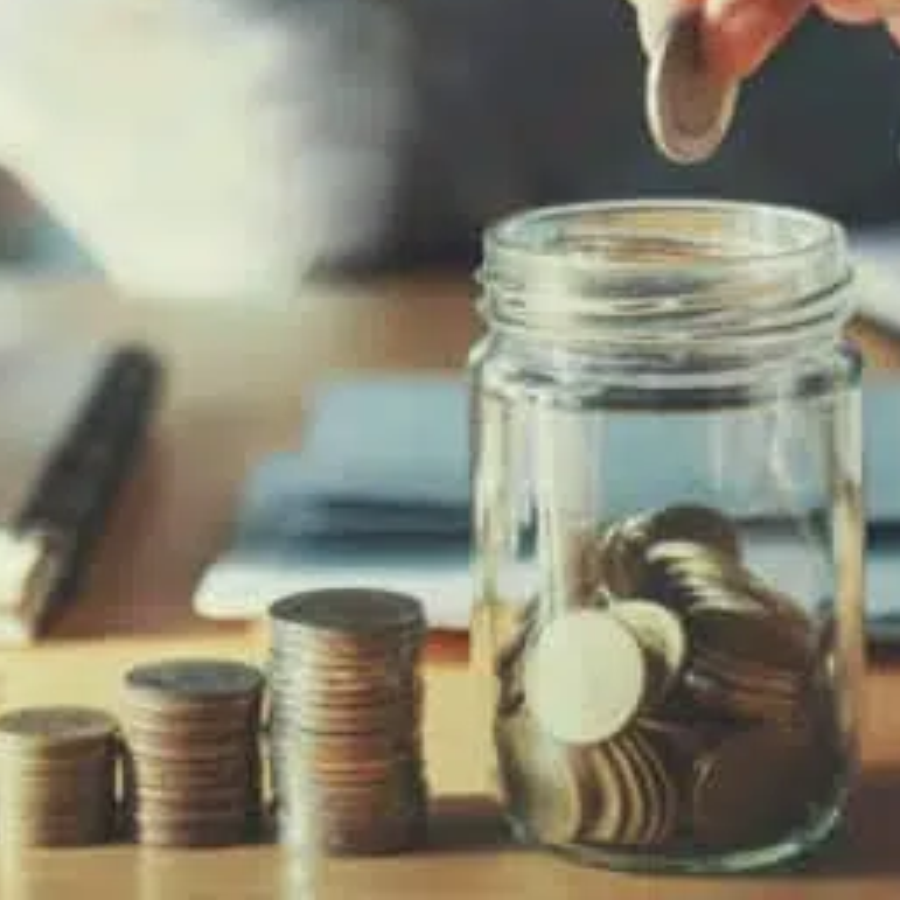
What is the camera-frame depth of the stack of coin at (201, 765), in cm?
84.6
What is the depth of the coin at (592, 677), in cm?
82.4
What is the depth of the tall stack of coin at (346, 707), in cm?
84.2
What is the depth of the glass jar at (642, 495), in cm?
84.6
